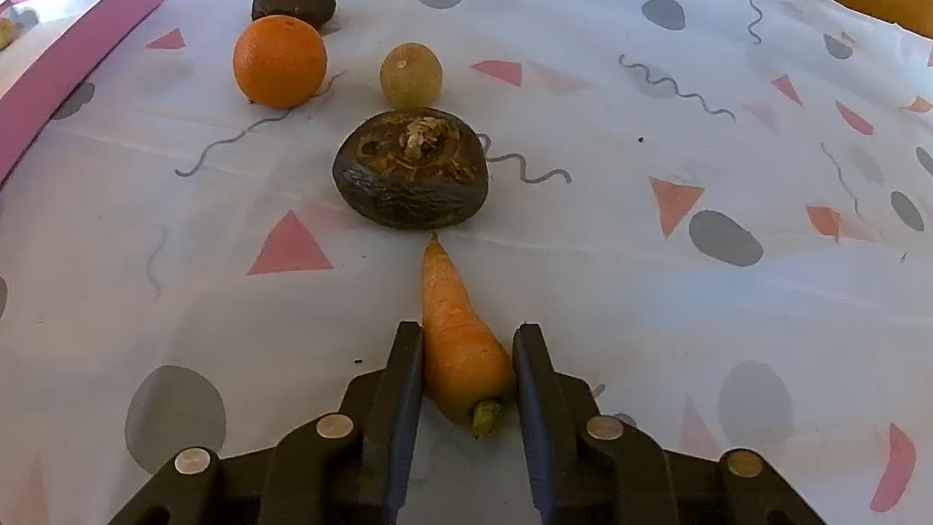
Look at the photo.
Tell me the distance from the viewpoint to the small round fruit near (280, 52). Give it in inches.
about 6.4in
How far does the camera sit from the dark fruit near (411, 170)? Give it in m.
about 0.136m
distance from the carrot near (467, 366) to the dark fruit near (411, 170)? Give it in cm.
about 6.0cm
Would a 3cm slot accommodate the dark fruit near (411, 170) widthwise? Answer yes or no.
no
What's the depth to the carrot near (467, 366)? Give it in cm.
about 10.3cm
